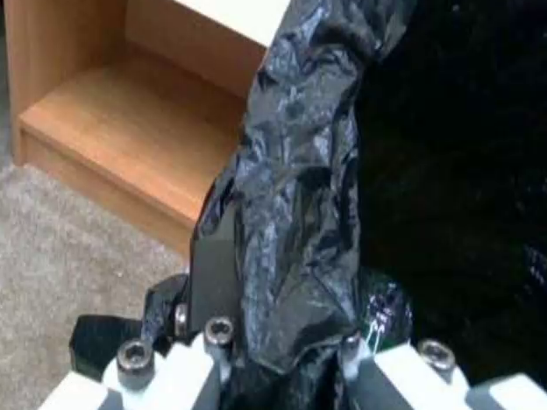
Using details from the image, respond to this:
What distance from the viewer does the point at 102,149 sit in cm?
60.1

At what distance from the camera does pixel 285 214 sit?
0.350 ft

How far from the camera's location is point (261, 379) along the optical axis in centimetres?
9.3

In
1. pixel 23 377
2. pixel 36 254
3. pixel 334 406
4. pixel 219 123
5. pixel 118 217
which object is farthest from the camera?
pixel 219 123

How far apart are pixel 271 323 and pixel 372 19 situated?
83mm

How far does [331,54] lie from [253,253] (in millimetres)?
54

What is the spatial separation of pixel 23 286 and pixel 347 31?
50.5 centimetres

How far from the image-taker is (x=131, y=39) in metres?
0.824

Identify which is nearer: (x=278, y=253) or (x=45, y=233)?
(x=278, y=253)

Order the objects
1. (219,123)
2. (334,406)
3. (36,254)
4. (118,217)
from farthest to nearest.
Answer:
(219,123) → (118,217) → (36,254) → (334,406)

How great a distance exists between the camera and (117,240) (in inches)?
23.39

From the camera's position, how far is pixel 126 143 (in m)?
0.628

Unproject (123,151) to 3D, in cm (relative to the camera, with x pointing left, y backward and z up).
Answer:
(22.4, -61.4, 6.1)

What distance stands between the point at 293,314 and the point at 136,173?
1.767ft

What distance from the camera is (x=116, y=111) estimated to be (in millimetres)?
668

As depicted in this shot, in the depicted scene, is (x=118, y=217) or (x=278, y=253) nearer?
(x=278, y=253)

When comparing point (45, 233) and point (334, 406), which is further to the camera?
point (45, 233)

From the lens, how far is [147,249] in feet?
1.987

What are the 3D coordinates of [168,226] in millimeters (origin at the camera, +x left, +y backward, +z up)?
(153, -608, -23)

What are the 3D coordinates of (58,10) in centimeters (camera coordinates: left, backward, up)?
(31.7, -59.9, 21.7)

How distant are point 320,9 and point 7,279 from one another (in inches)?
20.21

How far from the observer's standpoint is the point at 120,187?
0.599 m

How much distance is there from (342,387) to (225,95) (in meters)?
0.738
